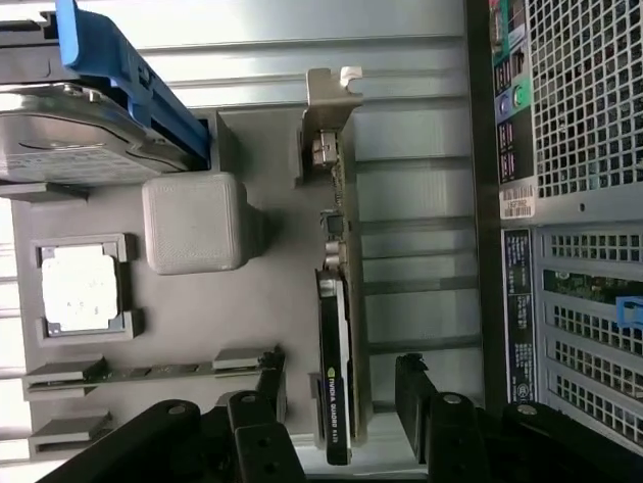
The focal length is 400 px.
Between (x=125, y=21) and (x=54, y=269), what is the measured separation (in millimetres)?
164

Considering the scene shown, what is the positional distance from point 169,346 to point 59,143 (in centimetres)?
15.0

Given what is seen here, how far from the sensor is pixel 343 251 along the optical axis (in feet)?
0.592

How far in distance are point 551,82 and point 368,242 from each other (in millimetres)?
132

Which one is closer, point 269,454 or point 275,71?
point 269,454

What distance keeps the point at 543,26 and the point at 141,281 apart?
0.266 meters

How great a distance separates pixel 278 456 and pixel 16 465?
0.288 meters

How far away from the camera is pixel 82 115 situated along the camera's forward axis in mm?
119

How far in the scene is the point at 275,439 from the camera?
0.083 meters

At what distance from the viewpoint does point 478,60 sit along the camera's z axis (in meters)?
0.246

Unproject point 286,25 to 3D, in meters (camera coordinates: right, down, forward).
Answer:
(-0.023, -0.141, 0.261)

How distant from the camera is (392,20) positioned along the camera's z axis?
262 mm

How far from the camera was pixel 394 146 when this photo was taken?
0.264 m

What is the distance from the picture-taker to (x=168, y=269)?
11.6 cm

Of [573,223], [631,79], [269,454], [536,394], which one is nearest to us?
[269,454]

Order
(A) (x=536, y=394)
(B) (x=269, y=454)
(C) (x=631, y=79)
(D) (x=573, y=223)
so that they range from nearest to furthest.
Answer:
(B) (x=269, y=454)
(C) (x=631, y=79)
(D) (x=573, y=223)
(A) (x=536, y=394)

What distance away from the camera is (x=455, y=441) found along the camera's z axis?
8.4 centimetres

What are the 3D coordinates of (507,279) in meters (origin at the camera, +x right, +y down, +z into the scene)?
(0.116, 0.024, 0.250)

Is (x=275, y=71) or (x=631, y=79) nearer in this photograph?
(x=631, y=79)

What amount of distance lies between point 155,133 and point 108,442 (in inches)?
4.38

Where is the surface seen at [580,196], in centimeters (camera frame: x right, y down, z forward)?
(11.5, -2.0, 17.8)

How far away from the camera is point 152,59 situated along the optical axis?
260 mm

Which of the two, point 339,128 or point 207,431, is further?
point 339,128
